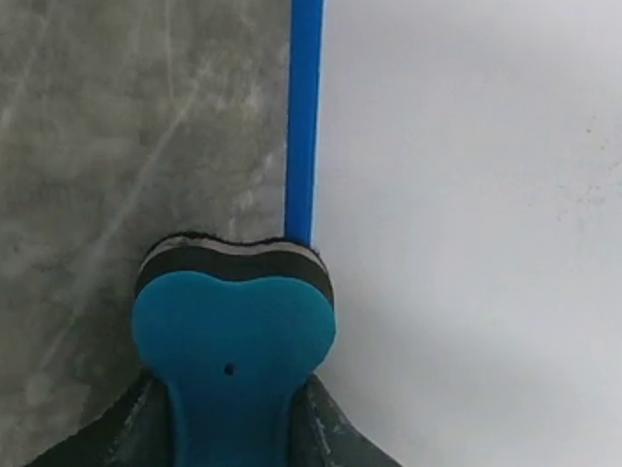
Going straight from the surface at (297,354) to the surface at (426,349) covers 31 mm.
The surface at (234,45) sits 137 mm from the camera.
The surface at (297,354) appears at a camera distance of 127 mm.
The range from the camera to the surface at (426,349) is 144 mm.
The range from the camera to the surface at (179,428) is 133 mm.
The surface at (251,391) lies at roughly 129 mm from the camera.
